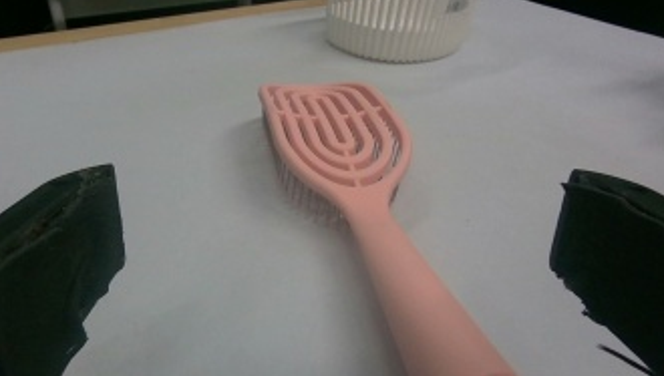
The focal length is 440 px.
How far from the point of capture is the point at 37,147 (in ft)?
0.806

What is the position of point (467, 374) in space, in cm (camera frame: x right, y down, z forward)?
(3.8, 5.2, 12.8)

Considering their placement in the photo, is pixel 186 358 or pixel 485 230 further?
pixel 485 230

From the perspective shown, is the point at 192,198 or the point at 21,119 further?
the point at 21,119

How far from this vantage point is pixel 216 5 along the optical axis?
73.28 inches

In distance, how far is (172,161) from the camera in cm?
25.1

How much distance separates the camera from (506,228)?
0.787 ft

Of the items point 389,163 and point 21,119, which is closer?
point 389,163

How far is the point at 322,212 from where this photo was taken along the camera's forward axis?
0.738ft

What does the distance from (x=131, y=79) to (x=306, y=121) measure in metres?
0.179

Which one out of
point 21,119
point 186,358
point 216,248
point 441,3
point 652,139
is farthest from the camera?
point 441,3

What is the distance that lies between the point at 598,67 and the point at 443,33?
0.560 feet

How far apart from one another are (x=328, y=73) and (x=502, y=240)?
0.212 meters

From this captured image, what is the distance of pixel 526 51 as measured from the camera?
472 millimetres

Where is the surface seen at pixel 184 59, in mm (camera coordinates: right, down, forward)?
(-131, -114, 370)

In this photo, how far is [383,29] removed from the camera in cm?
38.6

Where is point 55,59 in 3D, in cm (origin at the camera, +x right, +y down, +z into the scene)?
(-23.5, -10.9, 34.6)

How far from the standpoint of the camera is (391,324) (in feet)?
0.507

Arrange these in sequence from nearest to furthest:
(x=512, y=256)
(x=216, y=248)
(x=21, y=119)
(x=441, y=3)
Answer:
(x=216, y=248) → (x=512, y=256) → (x=21, y=119) → (x=441, y=3)

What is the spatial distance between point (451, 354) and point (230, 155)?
176mm

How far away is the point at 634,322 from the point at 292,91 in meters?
0.223

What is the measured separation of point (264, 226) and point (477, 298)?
0.103 m

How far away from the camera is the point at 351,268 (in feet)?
0.667
